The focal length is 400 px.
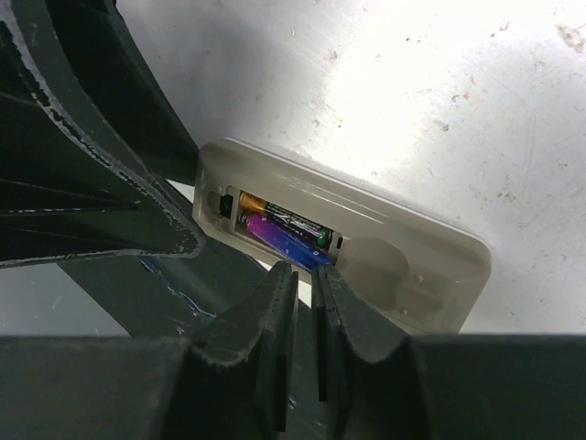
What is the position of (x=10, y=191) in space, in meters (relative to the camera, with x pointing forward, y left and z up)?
(0.125, 0.087, 0.009)

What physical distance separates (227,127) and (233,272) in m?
0.081

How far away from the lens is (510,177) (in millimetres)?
140

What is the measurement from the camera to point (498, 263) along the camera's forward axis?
153 mm

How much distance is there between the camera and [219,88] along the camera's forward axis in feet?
0.605

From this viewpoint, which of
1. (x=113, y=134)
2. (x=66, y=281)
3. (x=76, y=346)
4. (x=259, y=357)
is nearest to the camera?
(x=76, y=346)

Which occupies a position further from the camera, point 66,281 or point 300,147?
point 66,281

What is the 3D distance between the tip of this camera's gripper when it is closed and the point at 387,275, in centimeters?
3.3

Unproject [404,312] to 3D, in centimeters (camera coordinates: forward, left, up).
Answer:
(15.5, -4.4, -3.6)

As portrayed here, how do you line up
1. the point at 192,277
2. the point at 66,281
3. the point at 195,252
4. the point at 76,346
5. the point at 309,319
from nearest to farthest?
the point at 76,346 → the point at 195,252 → the point at 309,319 → the point at 192,277 → the point at 66,281

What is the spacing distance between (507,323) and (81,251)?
0.170m

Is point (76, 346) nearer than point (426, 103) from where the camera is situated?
Yes

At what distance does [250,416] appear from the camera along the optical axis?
6.4cm

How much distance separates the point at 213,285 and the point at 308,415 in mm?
96

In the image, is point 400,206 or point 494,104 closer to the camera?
point 494,104

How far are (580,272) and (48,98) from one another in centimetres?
17.7

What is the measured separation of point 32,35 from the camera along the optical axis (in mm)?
90

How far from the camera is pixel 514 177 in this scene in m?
0.140

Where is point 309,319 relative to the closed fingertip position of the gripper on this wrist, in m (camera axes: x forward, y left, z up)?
(0.059, -0.005, -0.034)

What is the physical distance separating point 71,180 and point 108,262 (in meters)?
0.154

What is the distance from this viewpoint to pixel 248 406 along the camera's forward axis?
61mm

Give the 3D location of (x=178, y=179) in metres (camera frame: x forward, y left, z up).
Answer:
(0.190, 0.054, 0.019)

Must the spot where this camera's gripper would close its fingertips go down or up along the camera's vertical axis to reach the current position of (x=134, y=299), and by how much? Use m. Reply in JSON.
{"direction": "down", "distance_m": 0.036}

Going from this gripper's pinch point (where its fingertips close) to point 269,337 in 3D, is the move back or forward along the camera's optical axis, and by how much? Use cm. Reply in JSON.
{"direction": "back", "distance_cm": 6.4}

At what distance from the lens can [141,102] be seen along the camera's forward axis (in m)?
0.165

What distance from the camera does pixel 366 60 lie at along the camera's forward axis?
0.489 feet
